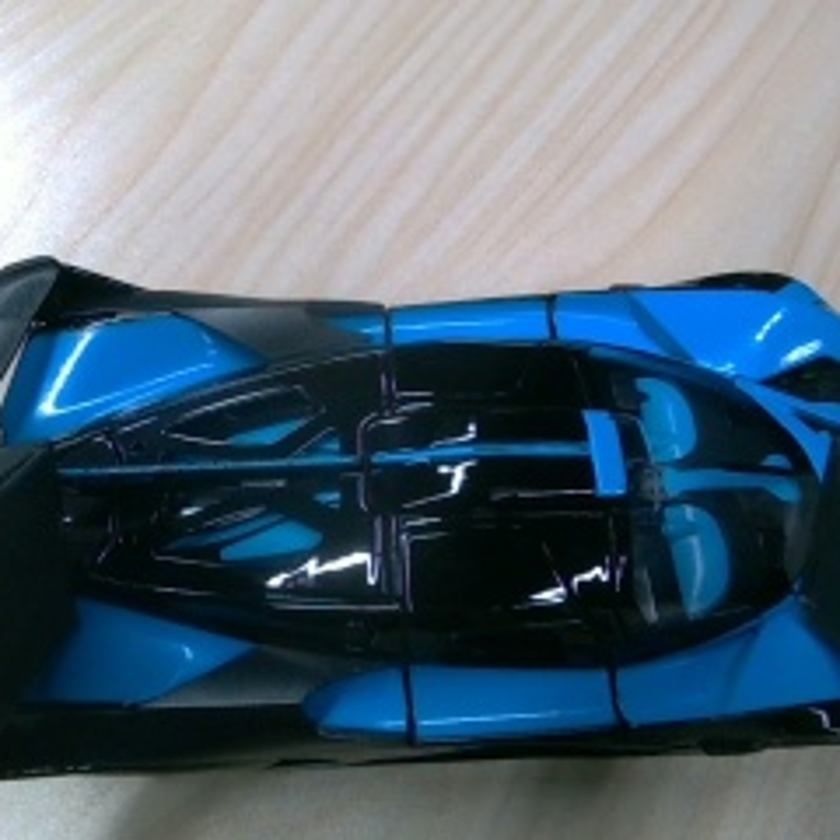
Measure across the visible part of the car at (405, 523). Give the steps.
Physical size ≈ 6.0 cm
Opposite edges: (401, 758), (410, 306)
Size in the image = √((410 - 401)² + (758 - 306)²) = 452 px
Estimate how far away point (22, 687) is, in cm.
7.4
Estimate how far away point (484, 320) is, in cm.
11.0
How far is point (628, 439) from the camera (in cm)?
9.7
